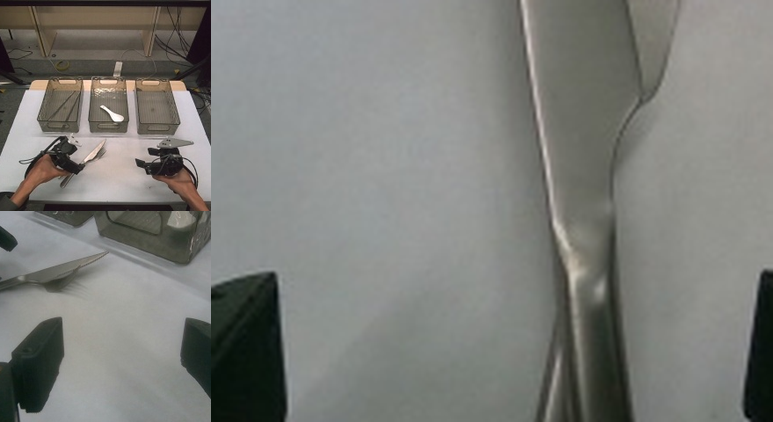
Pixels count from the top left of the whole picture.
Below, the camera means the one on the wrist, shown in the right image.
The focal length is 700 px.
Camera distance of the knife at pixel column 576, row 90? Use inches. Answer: 5 in.
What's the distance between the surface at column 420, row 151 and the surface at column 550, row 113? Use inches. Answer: 1 in.
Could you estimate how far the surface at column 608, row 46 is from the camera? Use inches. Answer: 5 in.
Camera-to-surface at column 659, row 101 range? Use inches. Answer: 6 in.
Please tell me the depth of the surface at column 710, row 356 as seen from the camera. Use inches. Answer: 5 in.
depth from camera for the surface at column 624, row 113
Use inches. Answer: 5 in.
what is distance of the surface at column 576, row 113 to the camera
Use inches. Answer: 5 in.
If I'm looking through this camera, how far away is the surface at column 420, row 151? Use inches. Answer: 5 in.
